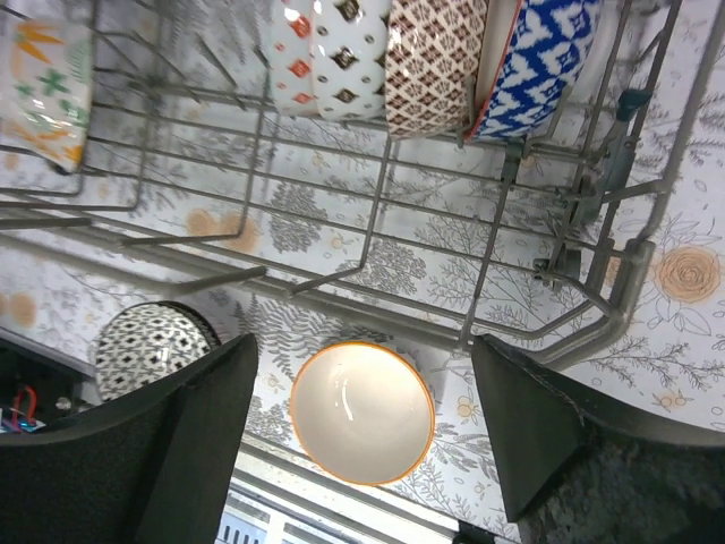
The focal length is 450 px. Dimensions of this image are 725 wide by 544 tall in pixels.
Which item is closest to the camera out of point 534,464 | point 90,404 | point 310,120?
point 534,464

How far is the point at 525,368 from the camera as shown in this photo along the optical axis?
3.99 inches

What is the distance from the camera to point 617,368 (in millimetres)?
325

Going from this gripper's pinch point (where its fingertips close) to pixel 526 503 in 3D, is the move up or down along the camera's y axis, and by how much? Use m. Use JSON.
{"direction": "down", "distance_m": 0.032}

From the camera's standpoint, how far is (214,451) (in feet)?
0.35

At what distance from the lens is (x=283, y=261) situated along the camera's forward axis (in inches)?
15.53

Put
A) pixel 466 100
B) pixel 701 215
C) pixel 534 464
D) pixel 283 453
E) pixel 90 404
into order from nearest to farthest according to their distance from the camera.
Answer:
1. pixel 534 464
2. pixel 466 100
3. pixel 701 215
4. pixel 283 453
5. pixel 90 404

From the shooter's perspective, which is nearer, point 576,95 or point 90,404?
point 576,95

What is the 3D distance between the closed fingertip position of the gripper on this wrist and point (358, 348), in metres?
0.19

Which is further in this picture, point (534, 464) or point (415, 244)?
point (415, 244)

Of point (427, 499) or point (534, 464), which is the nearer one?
point (534, 464)

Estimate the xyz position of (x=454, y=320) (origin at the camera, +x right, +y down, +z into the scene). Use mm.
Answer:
(71, 34, 357)

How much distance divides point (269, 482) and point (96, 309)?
9.94 inches

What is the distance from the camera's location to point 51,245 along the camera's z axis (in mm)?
473

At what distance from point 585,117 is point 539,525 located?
11.92 inches

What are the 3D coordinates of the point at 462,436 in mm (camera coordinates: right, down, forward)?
(79, 131, 364)

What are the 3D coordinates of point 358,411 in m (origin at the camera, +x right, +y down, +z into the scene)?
(-0.007, 0.117, 0.385)

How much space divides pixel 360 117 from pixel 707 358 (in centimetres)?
29.1

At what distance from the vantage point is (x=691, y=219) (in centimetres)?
30.2

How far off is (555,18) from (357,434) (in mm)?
330

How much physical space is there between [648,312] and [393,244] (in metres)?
0.19

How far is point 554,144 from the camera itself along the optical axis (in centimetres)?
32.2

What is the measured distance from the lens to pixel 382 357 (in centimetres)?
37.2

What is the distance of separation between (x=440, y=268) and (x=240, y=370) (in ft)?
0.82

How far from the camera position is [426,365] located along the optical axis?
366 mm

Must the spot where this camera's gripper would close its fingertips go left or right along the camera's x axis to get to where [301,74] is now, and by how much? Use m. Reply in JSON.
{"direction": "left", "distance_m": 0.037}

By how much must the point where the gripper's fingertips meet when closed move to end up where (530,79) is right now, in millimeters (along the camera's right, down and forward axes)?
(77, -110, 55)
